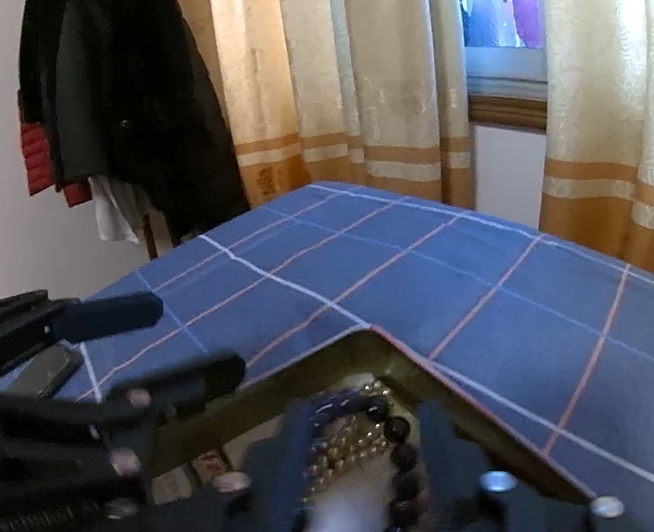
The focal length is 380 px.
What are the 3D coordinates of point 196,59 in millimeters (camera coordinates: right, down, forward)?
(-374, -594, 916)

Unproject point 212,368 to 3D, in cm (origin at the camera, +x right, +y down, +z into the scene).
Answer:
(-4.1, 3.5, 12.5)

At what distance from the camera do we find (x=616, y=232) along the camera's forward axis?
0.522m

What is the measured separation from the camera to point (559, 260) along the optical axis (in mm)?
279

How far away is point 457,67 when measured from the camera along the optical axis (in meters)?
0.629

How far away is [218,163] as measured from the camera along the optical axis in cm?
99.2

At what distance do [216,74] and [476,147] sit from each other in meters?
0.791

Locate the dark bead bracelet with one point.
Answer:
(401,505)

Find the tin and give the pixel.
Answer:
[309, 382]

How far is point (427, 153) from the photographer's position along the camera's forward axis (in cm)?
67.2

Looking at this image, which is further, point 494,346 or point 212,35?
point 212,35

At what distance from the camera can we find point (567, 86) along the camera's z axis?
17.95 inches

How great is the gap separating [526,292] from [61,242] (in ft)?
4.254

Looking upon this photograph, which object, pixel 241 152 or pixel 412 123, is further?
pixel 241 152

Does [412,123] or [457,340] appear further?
[412,123]

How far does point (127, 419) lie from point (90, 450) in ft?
0.059

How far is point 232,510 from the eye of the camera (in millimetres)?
64

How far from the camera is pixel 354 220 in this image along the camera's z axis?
414 millimetres

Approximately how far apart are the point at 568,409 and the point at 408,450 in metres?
0.095
